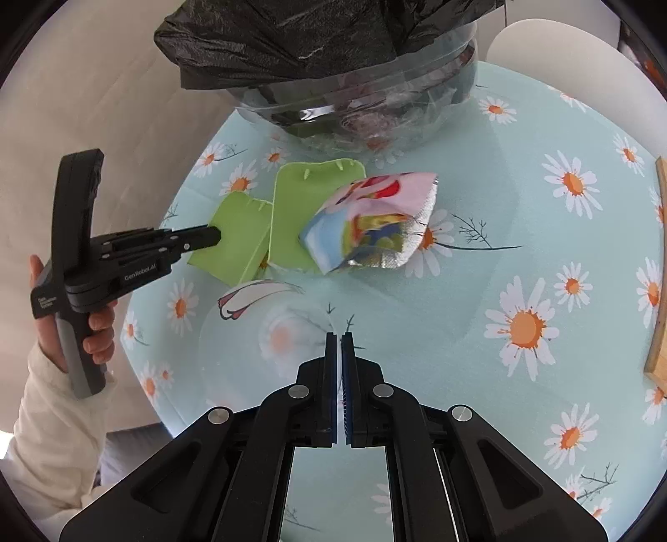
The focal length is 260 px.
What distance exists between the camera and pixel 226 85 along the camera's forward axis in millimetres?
113

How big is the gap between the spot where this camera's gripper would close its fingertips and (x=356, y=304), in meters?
0.060

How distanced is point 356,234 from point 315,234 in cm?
4.3

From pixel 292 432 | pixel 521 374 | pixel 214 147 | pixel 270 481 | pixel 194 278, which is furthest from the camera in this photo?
pixel 214 147

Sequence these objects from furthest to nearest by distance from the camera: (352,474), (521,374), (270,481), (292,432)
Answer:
(352,474)
(521,374)
(292,432)
(270,481)

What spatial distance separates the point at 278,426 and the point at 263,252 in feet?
0.532

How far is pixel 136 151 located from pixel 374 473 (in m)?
0.631

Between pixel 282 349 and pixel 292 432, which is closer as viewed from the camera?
pixel 292 432

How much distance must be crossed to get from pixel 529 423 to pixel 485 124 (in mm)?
247

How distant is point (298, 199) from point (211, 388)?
0.197m

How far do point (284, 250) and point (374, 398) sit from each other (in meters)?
0.126

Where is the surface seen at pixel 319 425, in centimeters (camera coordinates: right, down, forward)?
(-0.4, 4.4, 6.7)

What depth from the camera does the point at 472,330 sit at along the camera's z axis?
0.492 ft

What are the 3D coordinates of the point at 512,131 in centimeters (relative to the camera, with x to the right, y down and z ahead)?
(16.3, -13.2, 16.2)

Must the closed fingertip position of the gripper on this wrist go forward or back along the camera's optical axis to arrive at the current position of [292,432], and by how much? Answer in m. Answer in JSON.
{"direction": "back", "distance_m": 0.064}

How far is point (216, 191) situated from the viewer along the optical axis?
0.280 metres

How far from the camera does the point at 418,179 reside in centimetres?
14.0

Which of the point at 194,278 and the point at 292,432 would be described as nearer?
the point at 292,432

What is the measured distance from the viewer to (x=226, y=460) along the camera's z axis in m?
0.052

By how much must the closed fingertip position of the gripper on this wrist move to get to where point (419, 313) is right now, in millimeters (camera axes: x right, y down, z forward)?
(58, -12, 37)

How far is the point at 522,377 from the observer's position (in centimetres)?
12.8

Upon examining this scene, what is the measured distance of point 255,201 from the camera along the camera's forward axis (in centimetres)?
21.6

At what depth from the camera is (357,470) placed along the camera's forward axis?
0.504 feet

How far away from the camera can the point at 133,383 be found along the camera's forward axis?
52.9 centimetres

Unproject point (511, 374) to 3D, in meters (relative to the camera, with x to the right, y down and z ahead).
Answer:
(0.119, 0.065, 0.132)

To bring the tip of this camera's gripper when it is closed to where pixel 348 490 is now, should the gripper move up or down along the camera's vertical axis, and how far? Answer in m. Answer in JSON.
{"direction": "down", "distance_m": 0.132}

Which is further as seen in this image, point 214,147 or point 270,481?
point 214,147
